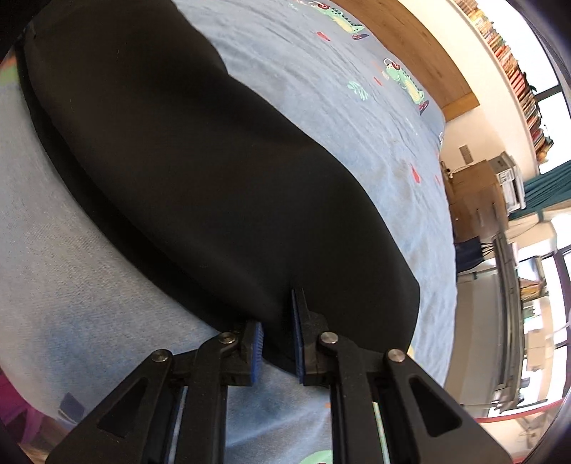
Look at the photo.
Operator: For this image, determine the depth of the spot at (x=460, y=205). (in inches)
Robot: 50.7 in
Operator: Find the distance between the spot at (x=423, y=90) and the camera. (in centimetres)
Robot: 94.1 cm
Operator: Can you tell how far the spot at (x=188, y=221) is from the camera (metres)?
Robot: 0.098 m
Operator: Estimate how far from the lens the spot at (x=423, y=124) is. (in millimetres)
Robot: 845 mm
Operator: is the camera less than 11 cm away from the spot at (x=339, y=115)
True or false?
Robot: False
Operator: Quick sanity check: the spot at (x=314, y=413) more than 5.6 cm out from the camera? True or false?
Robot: True
